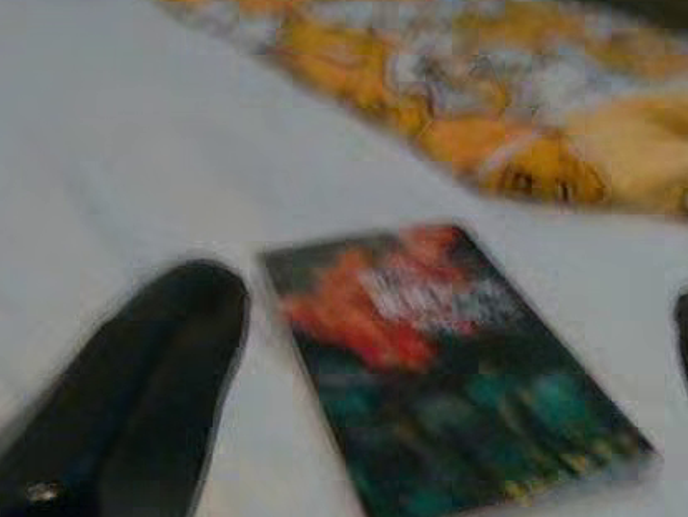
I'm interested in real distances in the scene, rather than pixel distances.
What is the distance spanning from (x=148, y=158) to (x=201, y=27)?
0.346 meters

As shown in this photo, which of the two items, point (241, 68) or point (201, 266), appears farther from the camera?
point (241, 68)

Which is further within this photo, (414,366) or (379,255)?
(379,255)

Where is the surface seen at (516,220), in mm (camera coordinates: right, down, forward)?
(127, -28, 492)

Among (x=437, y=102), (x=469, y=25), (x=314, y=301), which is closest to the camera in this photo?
(x=314, y=301)

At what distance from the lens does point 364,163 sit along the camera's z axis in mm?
545

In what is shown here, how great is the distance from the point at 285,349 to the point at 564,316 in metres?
0.171

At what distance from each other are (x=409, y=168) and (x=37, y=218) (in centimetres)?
27.1

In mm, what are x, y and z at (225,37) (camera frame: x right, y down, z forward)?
(-134, -250, 772)

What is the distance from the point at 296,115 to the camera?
612 millimetres

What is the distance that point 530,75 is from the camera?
74.9 centimetres

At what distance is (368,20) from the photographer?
0.853 metres

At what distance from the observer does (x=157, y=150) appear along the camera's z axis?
524 millimetres

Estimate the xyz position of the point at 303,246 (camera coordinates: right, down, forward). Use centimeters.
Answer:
(-2.4, -0.7, 41.0)

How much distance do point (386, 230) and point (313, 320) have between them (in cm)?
9.3

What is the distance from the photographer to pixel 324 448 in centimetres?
29.8

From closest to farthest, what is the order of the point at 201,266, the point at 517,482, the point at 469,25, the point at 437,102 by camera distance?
the point at 201,266, the point at 517,482, the point at 437,102, the point at 469,25

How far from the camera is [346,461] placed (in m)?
0.288

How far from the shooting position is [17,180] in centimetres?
46.4

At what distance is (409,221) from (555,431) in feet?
0.670

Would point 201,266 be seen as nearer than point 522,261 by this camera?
Yes

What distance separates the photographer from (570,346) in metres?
0.377

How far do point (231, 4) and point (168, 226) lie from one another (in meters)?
0.504
